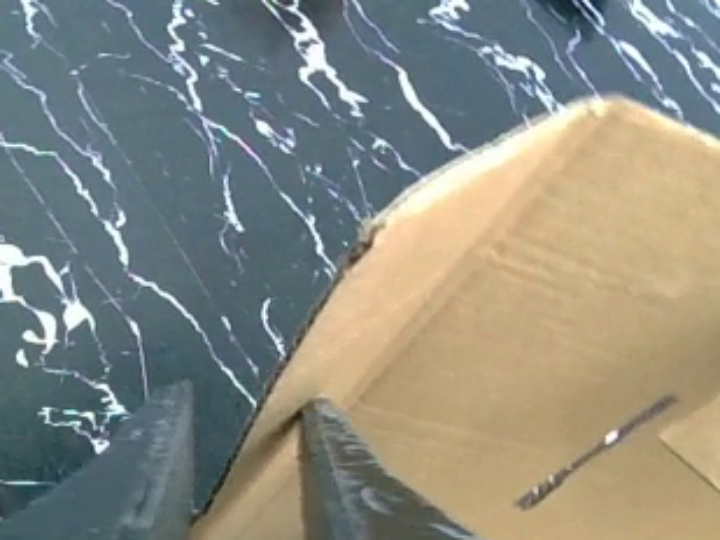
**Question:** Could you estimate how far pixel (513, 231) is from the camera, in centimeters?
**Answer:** I'd say 15.8 cm.

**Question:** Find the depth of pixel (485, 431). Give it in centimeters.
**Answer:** Pixel (485, 431) sits about 20.9 cm away.

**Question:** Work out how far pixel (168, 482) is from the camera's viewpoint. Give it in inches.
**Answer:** It's 3.9 in away.

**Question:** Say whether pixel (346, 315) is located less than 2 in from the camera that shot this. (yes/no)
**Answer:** No

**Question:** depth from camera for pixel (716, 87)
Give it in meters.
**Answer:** The camera is 0.596 m from pixel (716, 87).

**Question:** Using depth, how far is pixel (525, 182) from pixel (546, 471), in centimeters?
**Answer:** Roughly 10.0 cm.

